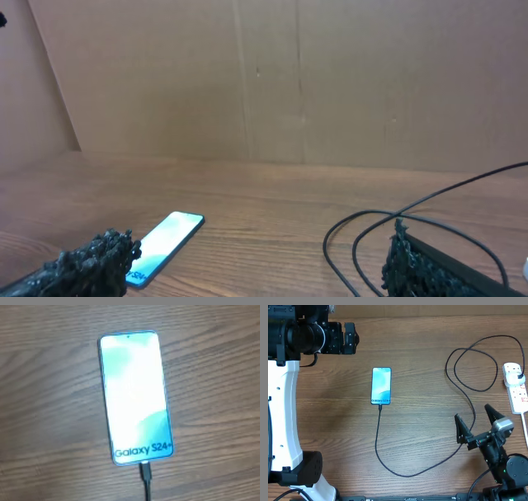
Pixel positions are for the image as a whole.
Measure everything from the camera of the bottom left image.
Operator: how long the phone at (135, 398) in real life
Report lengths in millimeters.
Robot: Approx. 159 mm
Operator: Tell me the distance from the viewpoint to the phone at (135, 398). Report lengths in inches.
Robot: Approx. 17.8 in
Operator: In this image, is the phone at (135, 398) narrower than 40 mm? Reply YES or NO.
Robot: NO
